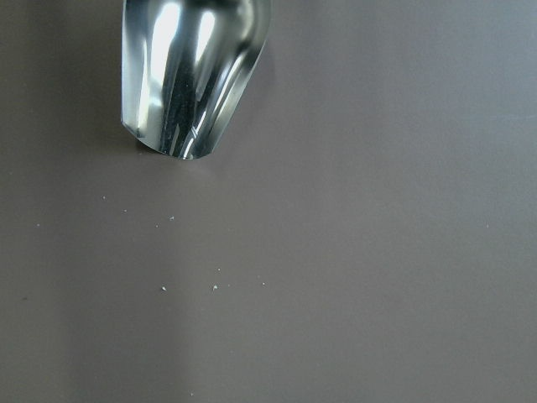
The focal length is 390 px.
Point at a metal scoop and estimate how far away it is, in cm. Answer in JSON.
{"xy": [193, 50], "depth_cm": 27.1}
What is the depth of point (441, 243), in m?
0.308
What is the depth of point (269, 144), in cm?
29.8
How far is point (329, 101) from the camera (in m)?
0.298
